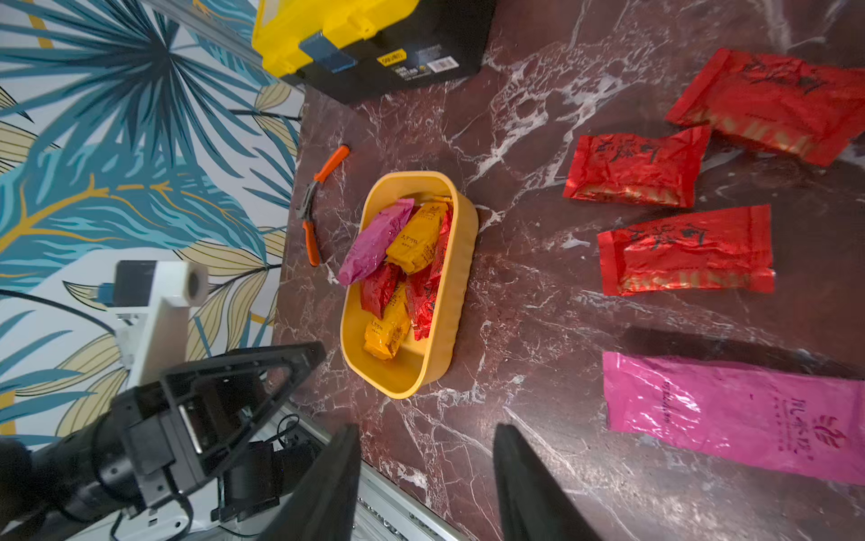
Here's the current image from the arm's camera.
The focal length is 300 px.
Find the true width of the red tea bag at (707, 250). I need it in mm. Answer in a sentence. To grasp the red tea bag at (707, 250), the gripper must open about 51 mm.
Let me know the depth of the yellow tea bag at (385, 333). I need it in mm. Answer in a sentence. From where the picture was taken, the yellow tea bag at (385, 333) is about 394 mm away.
